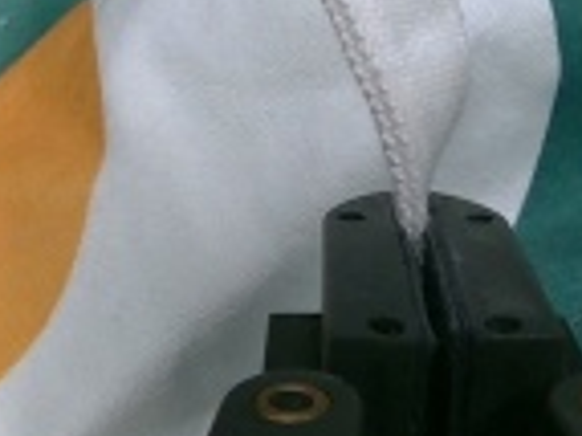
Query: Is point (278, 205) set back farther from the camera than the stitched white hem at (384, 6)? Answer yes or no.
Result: Yes
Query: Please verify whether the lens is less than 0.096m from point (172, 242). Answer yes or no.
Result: No
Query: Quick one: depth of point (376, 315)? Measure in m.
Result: About 0.087m
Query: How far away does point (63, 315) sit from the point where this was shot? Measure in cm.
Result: About 17.8cm
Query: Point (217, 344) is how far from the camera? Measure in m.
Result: About 0.172m
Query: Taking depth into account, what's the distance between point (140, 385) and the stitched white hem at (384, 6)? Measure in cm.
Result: About 9.6cm
